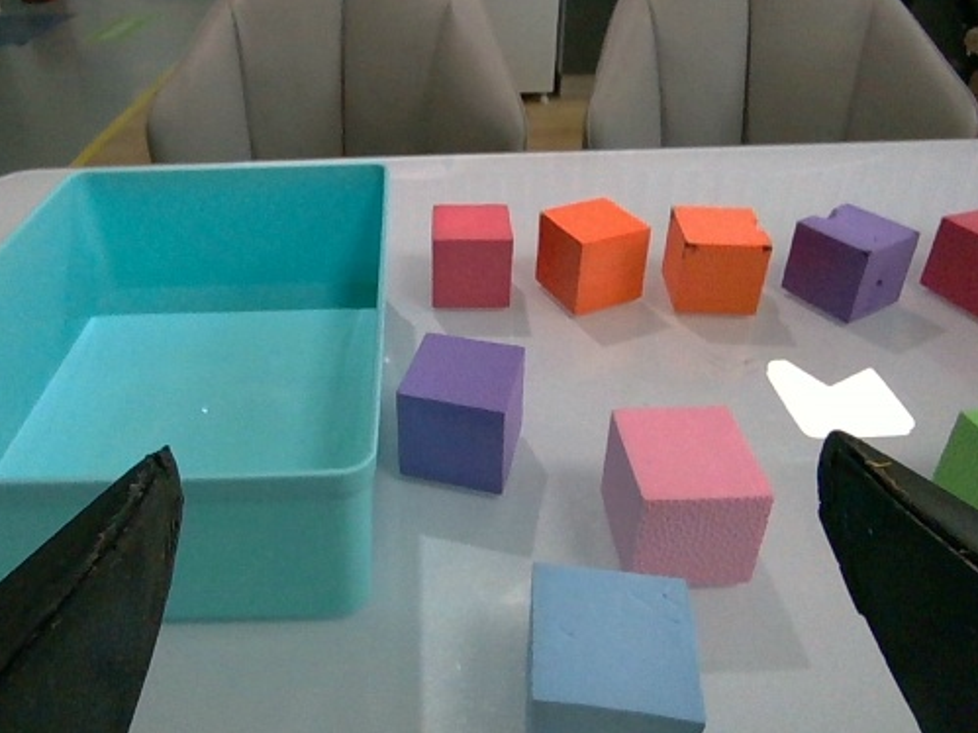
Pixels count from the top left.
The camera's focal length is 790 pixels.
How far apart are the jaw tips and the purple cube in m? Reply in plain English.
0.305 meters in a straight line.
